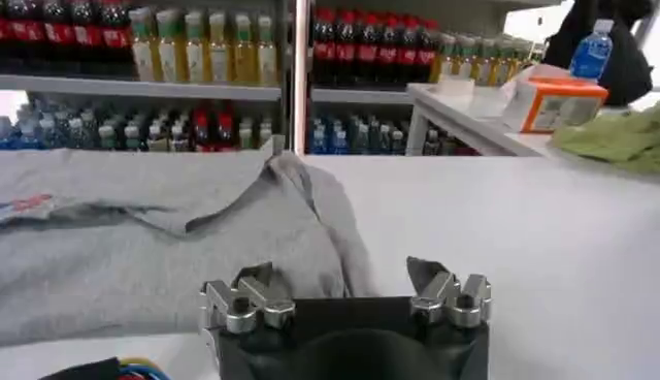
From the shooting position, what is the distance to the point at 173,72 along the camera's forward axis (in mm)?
1033

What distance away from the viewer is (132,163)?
37.0cm

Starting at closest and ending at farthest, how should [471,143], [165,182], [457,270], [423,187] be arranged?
[457,270], [165,182], [423,187], [471,143]

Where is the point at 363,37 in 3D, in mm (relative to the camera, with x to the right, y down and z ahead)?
(96, -513, 1104)

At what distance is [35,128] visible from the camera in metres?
1.039

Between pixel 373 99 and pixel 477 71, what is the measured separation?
40.5 cm

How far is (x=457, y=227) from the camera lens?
31.4cm

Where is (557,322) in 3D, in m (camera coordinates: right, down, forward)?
(0.147, 0.083, 0.222)

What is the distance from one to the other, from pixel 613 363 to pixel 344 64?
108.4 centimetres

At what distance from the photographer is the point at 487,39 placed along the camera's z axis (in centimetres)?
119.5

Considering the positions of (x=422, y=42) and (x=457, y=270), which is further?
(x=422, y=42)

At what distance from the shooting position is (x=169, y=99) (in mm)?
1253

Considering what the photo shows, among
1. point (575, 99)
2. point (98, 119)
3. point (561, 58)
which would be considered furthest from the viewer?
point (98, 119)

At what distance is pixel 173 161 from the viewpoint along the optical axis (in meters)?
0.381

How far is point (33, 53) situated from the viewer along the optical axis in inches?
37.59

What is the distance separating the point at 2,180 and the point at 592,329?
498 mm

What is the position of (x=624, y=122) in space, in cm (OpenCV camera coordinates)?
(45.1, -11.4, 52.4)

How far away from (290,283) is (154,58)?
104.1 cm

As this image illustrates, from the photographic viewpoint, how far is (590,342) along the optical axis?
0.688 feet

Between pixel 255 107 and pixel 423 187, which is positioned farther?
pixel 255 107

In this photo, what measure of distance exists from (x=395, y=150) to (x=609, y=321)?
1.082 meters

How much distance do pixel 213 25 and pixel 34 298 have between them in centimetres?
100.4

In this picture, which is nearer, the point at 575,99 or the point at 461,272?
the point at 461,272
